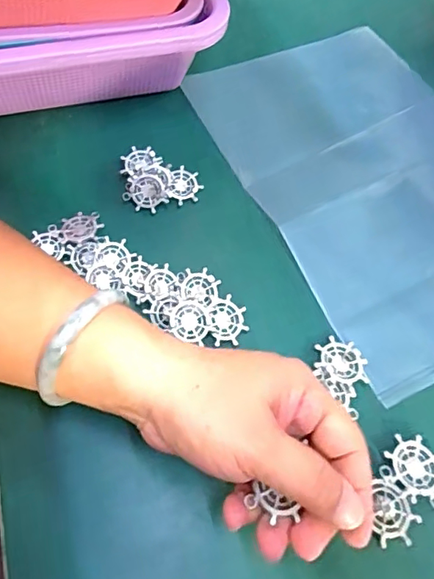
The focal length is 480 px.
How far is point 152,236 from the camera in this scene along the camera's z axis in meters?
0.35

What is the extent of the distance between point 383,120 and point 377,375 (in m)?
0.23

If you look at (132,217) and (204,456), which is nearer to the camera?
(204,456)

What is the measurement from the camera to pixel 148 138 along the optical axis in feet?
1.23

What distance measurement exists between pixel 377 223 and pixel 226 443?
0.740 ft

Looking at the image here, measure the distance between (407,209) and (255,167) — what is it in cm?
12.2

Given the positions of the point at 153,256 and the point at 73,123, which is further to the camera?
the point at 73,123

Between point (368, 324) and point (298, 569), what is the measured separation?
0.475 ft

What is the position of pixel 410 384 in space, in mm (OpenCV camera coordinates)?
(118, 52, 346)

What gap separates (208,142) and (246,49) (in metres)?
0.14

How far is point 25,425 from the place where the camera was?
0.28m

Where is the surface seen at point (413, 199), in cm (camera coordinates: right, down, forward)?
(15.5, -7.7, 40.1)

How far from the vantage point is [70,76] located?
0.32 m

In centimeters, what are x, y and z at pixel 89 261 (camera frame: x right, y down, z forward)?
(-8.8, -2.1, 32.5)

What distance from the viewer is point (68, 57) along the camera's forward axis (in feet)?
0.97

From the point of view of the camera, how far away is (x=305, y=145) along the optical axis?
0.40m

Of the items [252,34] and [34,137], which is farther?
[252,34]

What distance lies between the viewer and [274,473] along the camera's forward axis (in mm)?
236

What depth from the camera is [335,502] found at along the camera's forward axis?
244 millimetres

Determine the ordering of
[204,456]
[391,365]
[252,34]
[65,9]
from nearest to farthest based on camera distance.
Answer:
[204,456] → [65,9] → [391,365] → [252,34]

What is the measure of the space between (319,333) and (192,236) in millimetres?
105

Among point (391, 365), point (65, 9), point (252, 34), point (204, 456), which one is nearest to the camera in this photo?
point (204, 456)

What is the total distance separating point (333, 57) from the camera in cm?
45.7
